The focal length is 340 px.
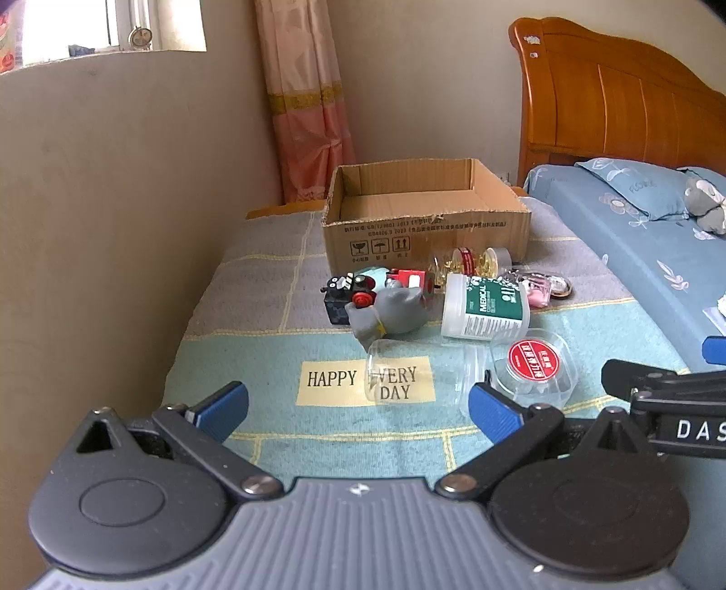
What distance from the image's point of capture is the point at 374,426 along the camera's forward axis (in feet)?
0.84

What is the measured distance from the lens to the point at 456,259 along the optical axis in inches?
14.43

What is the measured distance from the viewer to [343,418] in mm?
266

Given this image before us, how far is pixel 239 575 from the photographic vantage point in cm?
3.5

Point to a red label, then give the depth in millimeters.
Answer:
(536, 368), 234 millimeters

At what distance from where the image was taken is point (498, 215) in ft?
1.17

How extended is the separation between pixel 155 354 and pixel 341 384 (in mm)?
269

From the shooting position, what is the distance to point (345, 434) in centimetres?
25.3

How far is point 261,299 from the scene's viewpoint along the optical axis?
0.40m

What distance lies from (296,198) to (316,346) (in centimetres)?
80.3

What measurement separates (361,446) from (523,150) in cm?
126.5

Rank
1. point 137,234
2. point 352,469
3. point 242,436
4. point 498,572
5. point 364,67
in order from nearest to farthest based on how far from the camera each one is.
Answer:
point 498,572
point 352,469
point 242,436
point 137,234
point 364,67

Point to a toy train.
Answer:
(363, 284)

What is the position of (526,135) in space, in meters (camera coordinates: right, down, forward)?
(0.622, -0.634, 1.038)

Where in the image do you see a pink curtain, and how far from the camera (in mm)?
[309, 100], 831 mm

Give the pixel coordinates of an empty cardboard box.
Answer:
(422, 213)

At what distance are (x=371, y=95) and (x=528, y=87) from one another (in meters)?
0.59

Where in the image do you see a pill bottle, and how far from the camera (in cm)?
[477, 259], 35.9 cm

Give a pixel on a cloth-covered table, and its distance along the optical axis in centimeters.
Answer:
[254, 291], 41.2 centimeters

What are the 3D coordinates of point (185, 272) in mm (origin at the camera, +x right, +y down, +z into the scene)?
(-274, -50, 481)

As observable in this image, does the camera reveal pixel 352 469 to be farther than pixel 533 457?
Yes

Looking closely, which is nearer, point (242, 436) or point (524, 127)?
point (242, 436)

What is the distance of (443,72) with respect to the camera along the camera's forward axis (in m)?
1.04
